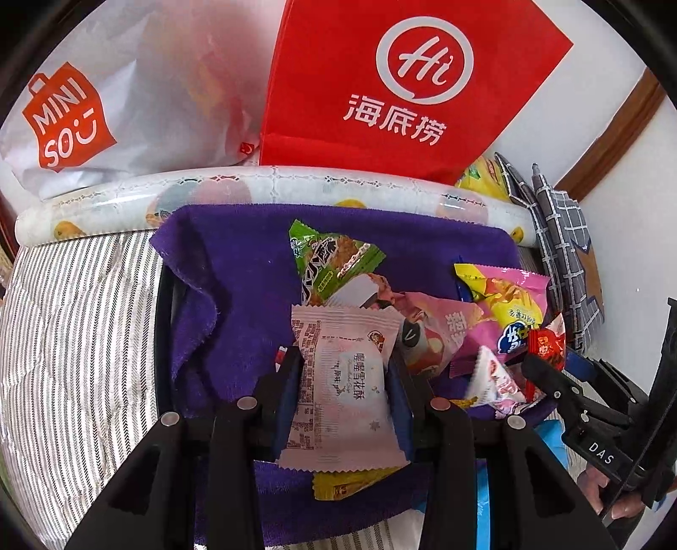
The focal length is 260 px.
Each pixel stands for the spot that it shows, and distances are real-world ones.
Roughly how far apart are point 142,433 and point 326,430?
0.126 m

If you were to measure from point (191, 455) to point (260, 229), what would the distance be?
5.94 inches

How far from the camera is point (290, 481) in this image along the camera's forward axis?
0.396 feet

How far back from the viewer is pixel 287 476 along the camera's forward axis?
12.2 cm

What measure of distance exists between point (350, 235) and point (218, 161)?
0.139 metres

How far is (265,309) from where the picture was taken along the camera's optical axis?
170 mm

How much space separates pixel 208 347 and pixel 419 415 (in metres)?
0.128

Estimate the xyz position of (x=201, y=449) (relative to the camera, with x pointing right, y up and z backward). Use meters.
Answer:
(-0.045, -0.051, -0.063)

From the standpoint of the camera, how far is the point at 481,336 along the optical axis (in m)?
0.178

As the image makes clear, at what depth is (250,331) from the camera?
0.160 meters

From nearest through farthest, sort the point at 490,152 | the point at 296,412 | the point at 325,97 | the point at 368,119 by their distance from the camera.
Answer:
1. the point at 296,412
2. the point at 325,97
3. the point at 368,119
4. the point at 490,152

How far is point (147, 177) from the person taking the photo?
13.9cm

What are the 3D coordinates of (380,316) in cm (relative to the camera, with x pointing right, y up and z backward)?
(1.6, -1.3, -11.5)

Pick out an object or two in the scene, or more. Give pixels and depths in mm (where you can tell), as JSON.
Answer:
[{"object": "pale pink snack packet", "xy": [345, 387], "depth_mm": 101}, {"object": "crumpled translucent white bag", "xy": [106, 106]}, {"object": "striped quilted cover", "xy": [81, 339]}, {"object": "shiny pink-and-yellow bag", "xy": [504, 303], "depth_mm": 171}, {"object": "purple cloth", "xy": [250, 279], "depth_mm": 174}, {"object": "glossy green wrapper", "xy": [330, 260], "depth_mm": 143}]

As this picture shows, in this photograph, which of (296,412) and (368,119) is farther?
(368,119)

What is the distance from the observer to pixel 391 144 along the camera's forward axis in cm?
21.3

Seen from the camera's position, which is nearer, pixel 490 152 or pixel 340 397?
pixel 340 397

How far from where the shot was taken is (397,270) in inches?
8.62
